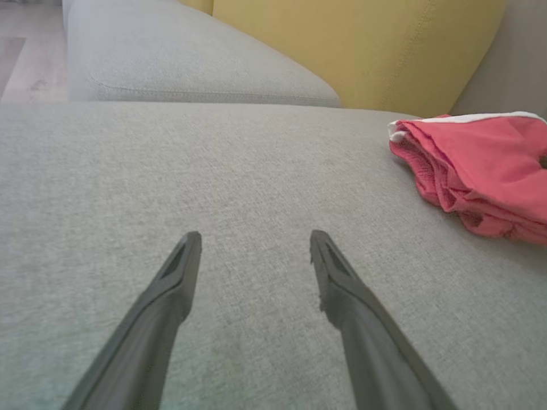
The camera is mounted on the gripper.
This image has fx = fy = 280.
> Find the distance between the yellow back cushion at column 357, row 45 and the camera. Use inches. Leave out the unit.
26.6
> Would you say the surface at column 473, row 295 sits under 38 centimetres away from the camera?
yes
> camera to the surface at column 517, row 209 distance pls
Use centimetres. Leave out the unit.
19.8
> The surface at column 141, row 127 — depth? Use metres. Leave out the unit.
0.224
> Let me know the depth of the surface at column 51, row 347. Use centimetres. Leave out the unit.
8.8
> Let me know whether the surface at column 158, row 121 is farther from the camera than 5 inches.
yes
